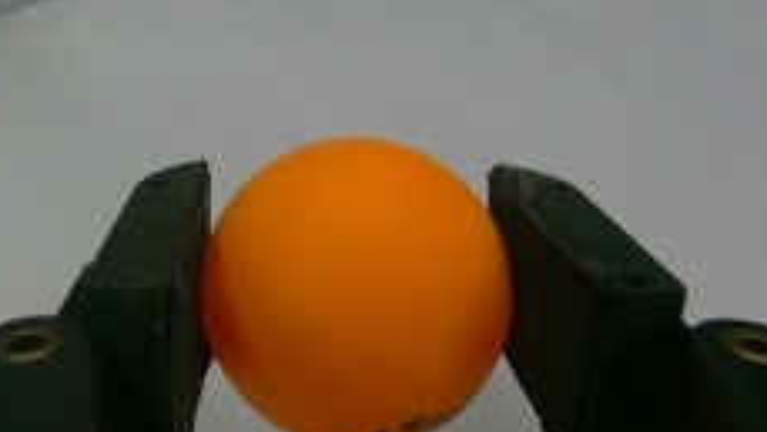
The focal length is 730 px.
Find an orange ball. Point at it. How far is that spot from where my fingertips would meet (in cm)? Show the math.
Where the fingertips would meet: at (347, 222), depth: about 11.2 cm
Orange ball: at (356, 282), depth: about 7.2 cm
Forward = object depth - fingertip depth = 7.2 - 11.2 = -4.0 cm
Right of the fingertips: about -0.2 cm
Down from the fingertips: about 0.4 cm
Distance = sqrt(forward^2 + right^2 + down^2) = sqrt((-4.0)^2 + (-0.2)^2 + 0.4^2) = 4.0 cm
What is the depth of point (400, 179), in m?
0.079
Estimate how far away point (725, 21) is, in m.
0.265
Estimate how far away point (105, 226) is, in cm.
18.6
